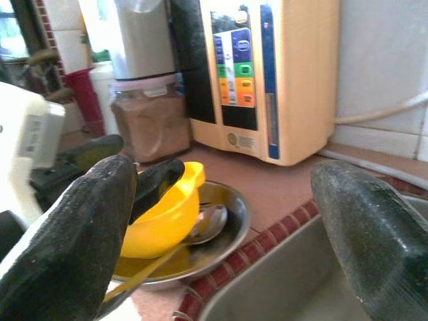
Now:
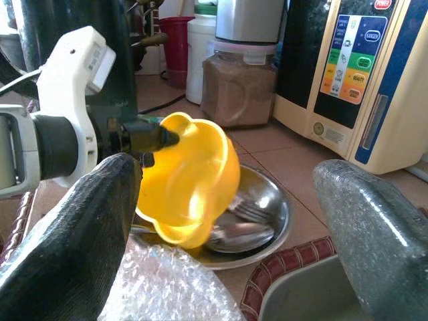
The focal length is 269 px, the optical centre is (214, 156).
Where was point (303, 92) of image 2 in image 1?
[209, 110]
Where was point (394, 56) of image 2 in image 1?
[265, 58]
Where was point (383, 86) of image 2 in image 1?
[267, 86]
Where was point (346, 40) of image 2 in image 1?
[225, 54]
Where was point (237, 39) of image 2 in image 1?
[134, 76]
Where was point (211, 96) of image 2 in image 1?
[126, 136]
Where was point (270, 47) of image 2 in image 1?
[168, 77]
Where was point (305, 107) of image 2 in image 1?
[215, 122]
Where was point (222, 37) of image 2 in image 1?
[121, 78]
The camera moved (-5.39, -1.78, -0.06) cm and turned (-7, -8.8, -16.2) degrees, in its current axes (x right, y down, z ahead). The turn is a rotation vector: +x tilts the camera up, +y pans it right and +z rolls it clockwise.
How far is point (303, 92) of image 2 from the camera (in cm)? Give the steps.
Match in image 1: (209, 110)
Lens distortion: small
With the camera's turn undone = (209, 110) rotated by (7, 8.8, 16.2) degrees = (269, 81)
Disparity in x = 269 - 303 = -34 px
Pixels from centre = 269 - 214 = 55 px
Depth = (focal length * move right - pixels from centre * move ahead) / disparity = (269 * (-5.39) - 55 * (-0.06)) / (-34) = (-1449.91 - (-3.3)) / (-34) = -1446.61 / (-34) = 42.5 cm
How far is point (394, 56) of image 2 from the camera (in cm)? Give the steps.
Match in image 1: (265, 58)
Lens distortion: small
With the camera's turn undone = (265, 58) rotated by (7, 8.8, 16.2) degrees = (346, 40)
Disparity in x = 346 - 394 = -48 px
Pixels from centre = 346 - 214 = 132 px
Depth = (focal length * move right - pixels from centre * move ahead) / disparity = (269 * (-5.39) - 132 * (-0.06)) / (-48) = (-1449.91 - (-7.92)) / (-48) = -1441.99 / (-48) = 30.0 cm
